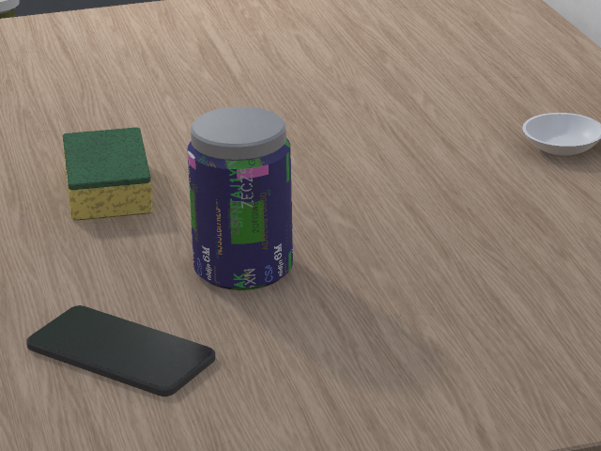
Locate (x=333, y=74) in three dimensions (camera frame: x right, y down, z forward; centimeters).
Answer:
(3.6, -16.3, 181.0)

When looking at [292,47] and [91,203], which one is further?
[292,47]

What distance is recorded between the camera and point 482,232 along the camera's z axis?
4.859ft

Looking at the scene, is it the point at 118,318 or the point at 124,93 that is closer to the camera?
the point at 118,318

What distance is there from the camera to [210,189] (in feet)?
4.443

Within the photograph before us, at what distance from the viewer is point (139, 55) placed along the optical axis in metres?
1.868

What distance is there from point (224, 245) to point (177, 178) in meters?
0.232

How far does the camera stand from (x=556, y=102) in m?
1.732

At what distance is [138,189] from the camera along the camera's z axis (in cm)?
150.9

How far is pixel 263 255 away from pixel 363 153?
0.930ft

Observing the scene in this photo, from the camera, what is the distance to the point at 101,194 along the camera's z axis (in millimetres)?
1506

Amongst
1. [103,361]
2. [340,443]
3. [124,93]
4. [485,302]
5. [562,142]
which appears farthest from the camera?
[124,93]

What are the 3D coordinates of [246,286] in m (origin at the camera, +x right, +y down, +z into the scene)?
(-0.045, 0.050, 1.389)

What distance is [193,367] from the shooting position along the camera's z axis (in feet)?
4.188

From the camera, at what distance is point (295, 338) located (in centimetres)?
132.7

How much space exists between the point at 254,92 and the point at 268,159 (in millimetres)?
432

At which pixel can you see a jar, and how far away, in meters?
[240,197], 1.350 meters

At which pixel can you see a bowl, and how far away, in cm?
(562, 132), 165.4 cm

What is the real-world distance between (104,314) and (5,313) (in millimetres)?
86
